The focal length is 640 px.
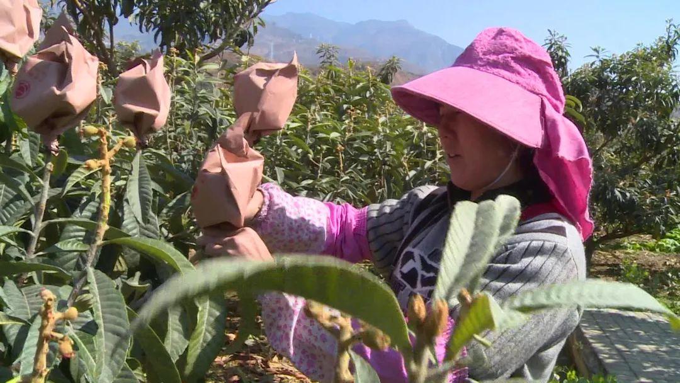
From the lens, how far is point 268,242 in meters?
1.51

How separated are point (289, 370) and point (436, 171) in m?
1.27

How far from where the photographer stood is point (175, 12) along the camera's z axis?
6.19 meters

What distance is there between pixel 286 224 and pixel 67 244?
508mm

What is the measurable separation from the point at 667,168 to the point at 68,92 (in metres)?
7.77

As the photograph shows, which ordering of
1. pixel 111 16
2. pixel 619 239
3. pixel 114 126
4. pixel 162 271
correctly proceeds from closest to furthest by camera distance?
pixel 162 271 < pixel 114 126 < pixel 111 16 < pixel 619 239

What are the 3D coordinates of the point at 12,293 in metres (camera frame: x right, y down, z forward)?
(-0.56, 0.17, 1.10)

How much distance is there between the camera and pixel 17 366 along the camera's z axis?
1.02 m

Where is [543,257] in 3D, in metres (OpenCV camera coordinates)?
(0.40, 0.13, 1.26)

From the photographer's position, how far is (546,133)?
1.45m

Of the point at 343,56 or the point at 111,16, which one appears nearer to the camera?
the point at 111,16

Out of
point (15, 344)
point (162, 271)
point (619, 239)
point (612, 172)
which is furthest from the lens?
point (619, 239)

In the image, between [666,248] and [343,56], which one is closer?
[666,248]

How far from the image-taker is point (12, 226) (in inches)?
46.6

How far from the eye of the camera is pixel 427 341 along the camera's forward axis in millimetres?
398

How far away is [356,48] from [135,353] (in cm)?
7181

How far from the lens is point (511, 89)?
1.45 metres

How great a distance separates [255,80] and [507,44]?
2.12ft

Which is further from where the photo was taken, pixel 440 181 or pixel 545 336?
pixel 440 181

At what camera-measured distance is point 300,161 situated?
8.39 feet

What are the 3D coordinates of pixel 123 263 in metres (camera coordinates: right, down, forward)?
(-0.48, 0.16, 1.44)

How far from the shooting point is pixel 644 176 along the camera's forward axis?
24.4 feet

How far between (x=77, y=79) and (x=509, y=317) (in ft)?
2.94
